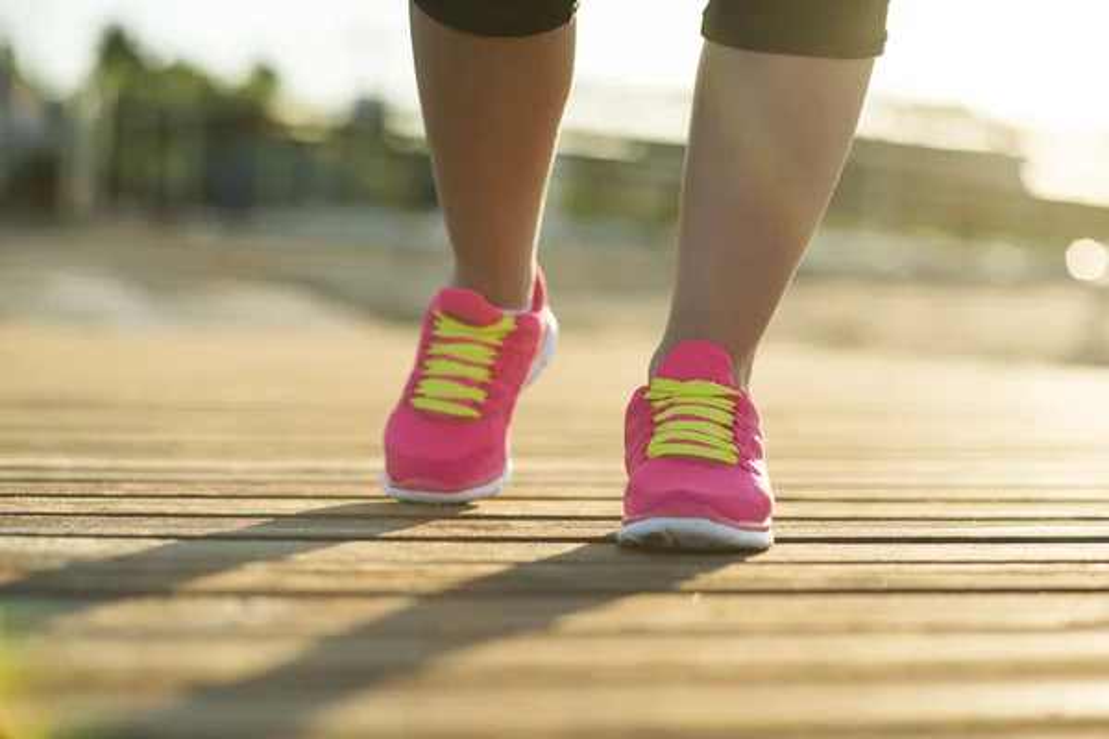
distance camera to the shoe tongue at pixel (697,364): 1.34 meters.
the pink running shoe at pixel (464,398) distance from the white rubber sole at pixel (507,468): 0.07 meters.
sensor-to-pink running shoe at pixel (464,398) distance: 1.45 meters.
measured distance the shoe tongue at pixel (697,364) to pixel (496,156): 0.22 meters.
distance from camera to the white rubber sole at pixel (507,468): 1.49 meters.
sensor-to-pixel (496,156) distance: 1.46 meters.
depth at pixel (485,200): 1.47 meters.
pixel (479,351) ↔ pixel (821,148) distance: 0.28 meters.
